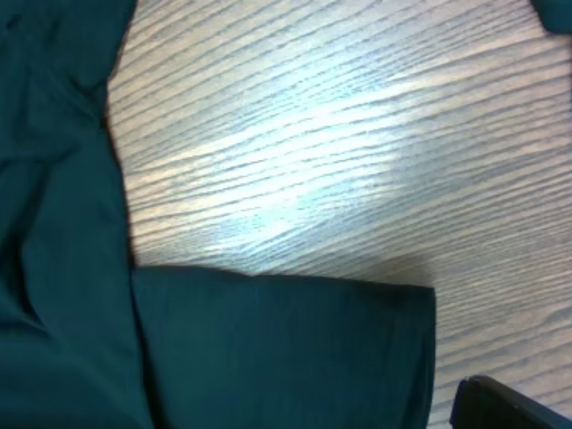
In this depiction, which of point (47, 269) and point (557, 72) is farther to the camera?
point (47, 269)

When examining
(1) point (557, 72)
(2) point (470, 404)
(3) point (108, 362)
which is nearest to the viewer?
(2) point (470, 404)

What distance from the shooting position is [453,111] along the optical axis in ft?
1.076

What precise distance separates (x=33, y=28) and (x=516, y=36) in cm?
32.0

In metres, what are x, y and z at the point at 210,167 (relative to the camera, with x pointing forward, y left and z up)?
(0.344, 0.053, 0.033)

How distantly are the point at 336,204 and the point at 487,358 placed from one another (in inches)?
5.24

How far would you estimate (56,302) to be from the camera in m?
0.351

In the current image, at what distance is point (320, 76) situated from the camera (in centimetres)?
33.5

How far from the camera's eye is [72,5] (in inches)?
13.43

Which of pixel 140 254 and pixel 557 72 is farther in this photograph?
pixel 140 254

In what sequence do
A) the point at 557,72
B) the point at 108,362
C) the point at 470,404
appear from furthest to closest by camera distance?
1. the point at 108,362
2. the point at 557,72
3. the point at 470,404

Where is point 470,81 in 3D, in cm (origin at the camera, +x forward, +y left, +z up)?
(32.6, -11.1, 8.1)

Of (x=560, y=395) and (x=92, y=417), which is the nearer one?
(x=560, y=395)

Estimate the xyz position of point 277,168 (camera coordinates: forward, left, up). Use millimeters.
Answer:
(340, 7, 31)

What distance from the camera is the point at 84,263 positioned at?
350 millimetres

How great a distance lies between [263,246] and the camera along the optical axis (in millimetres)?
343

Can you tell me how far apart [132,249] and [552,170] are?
0.274 meters

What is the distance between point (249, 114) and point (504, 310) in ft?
0.664

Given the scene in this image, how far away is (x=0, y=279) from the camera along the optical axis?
0.352 metres

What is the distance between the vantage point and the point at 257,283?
13.52 inches

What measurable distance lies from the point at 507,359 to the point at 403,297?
72 millimetres

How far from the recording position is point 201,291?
34.5 cm

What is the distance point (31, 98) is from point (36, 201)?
0.249 ft
